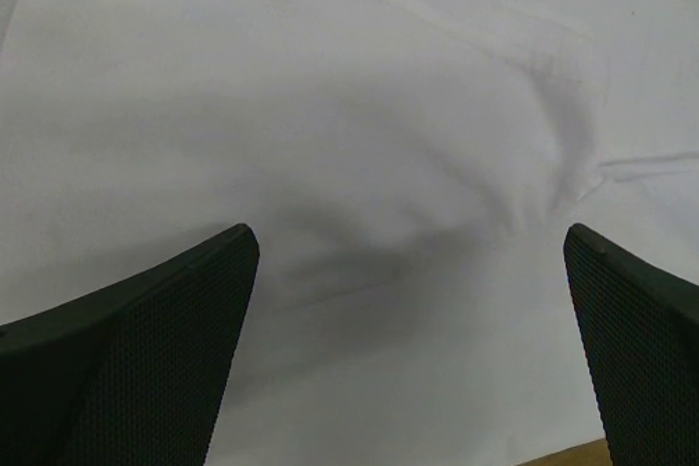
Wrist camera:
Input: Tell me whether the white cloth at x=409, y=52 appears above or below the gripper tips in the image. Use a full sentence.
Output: The white cloth at x=409, y=52 appears above the gripper tips in the image.
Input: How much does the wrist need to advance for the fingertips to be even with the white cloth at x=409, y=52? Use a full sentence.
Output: The forward offset of the white cloth from the gripper's fingertips along the approach axis is 5.8 cm.
